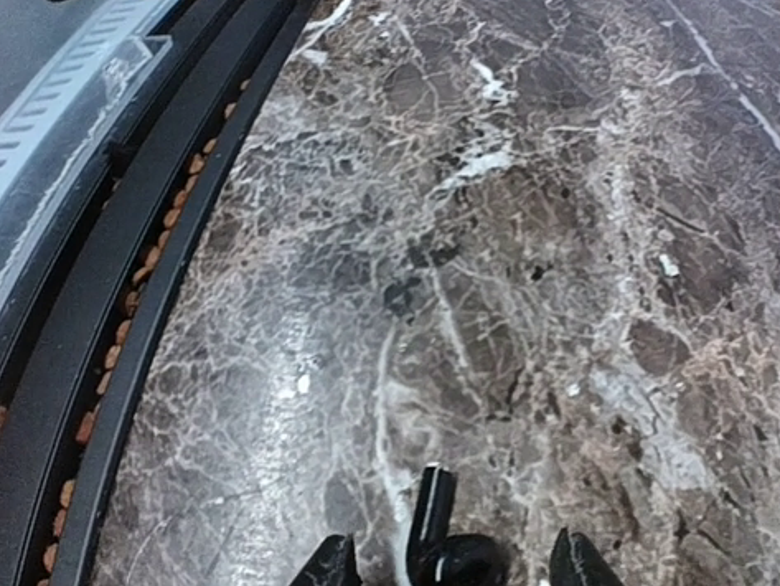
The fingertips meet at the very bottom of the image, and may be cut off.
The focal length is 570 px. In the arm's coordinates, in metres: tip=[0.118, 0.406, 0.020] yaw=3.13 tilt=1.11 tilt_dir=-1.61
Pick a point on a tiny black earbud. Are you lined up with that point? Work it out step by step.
Tiny black earbud: at (459, 570)
Where the gripper would land, going straight down: (453, 562)
Offset right in the image ≈ 0.001 m
Offset up in the image ≈ -0.002 m
Image right, in the arm's axes = (cos(yaw), sin(yaw)) = (cos(3.13), sin(3.13)) = (-1.000, 0.012)
Image up, in the arm's axes = (-sin(yaw), cos(yaw)) = (-0.012, -1.000)
Move = offset right × image right + offset up × image up = 0.001 × (-1.000, 0.012) + (-0.002) × (-0.012, -1.000) = (-0.001, 0.002) m
New position = tip + move = (0.118, 0.406) + (-0.001, 0.002) = (0.117, 0.408) m
Length of the move = √((-0.001)² + 0.002²) = 0.002 m
Lined up (within 0.02 m)? 0.002 < 0.02, so yes
